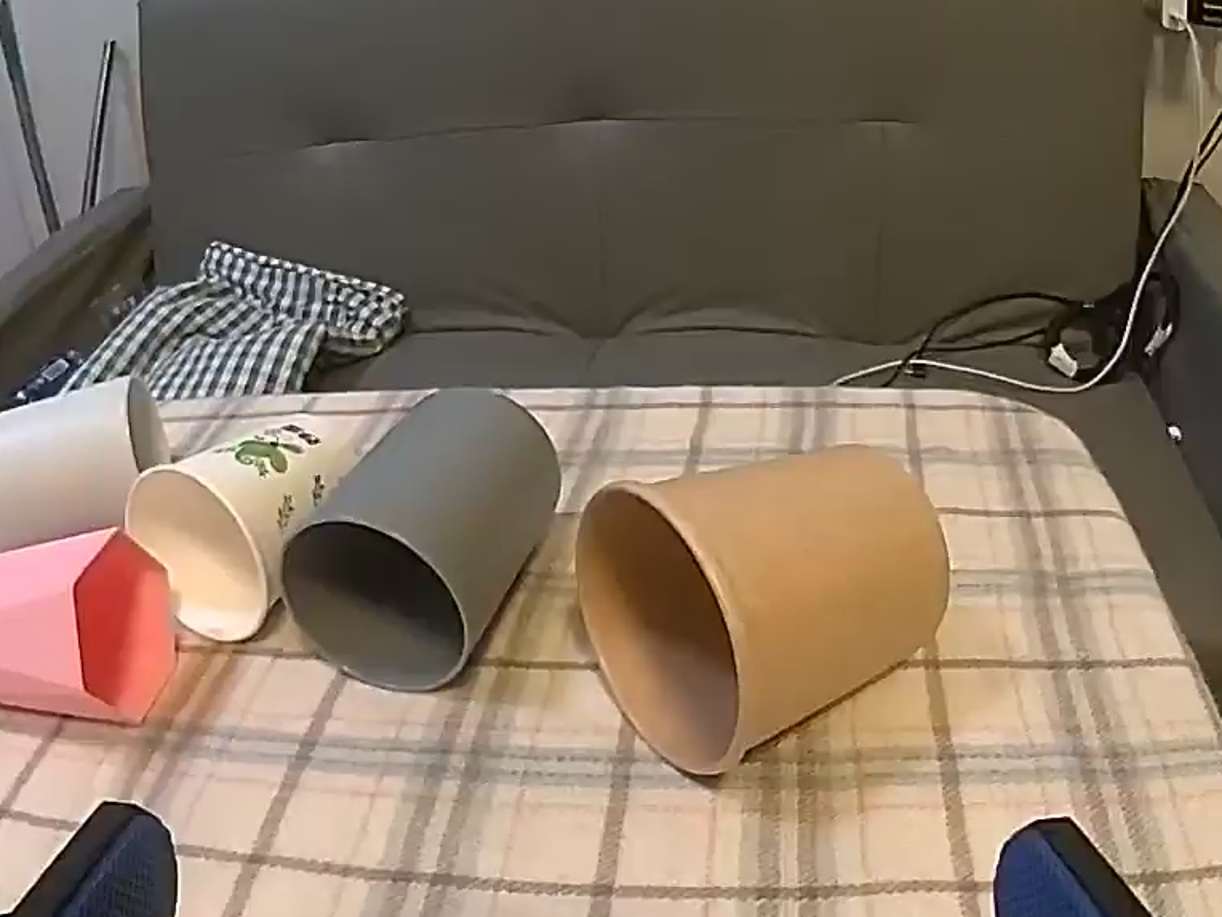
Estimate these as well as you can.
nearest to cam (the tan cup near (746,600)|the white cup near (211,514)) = tan cup
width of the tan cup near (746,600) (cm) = 7.3
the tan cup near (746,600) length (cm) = 11.6
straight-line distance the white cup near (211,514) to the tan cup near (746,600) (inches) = 7.8
